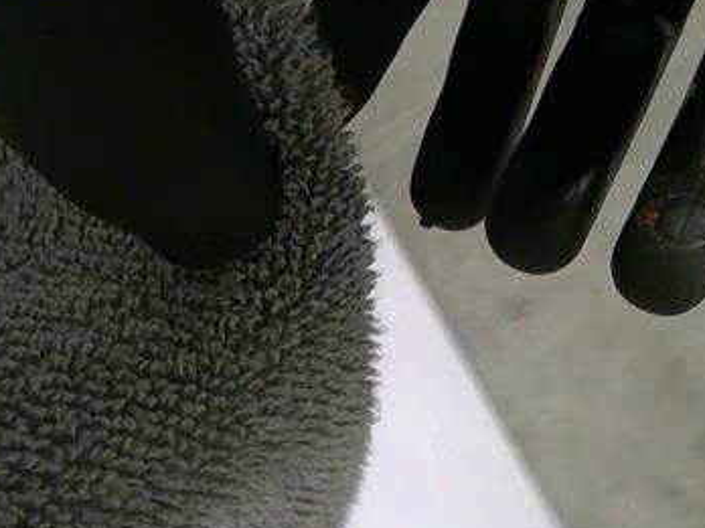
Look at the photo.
Query: Could you check which is nearer to the camera, the surface at (392,429) or the surface at (462,419)?
Result: surface at (392,429)
Query: Could you check which is nearer to the camera, the surface at (359,116) or the surface at (436,448)?
Result: surface at (436,448)
Query: How far are the surface at (641,476) and the surface at (436,448) from each other in centimeters? Round it.
Result: 19
Query: Could you tell me how far apart the surface at (359,116) and the surface at (462,419) really are in centimeters? Round it.
Result: 31
Query: What's the range from the camera to the surface at (685,486) in centimeters? Round it.
Result: 63
Query: Is the surface at (450,490) out past 100 centimetres from the camera?
Result: No
Query: I need the actual distance from the surface at (450,490) to the surface at (685,486), not the on-screen one. Answer in centimeters. Round it.
Result: 21
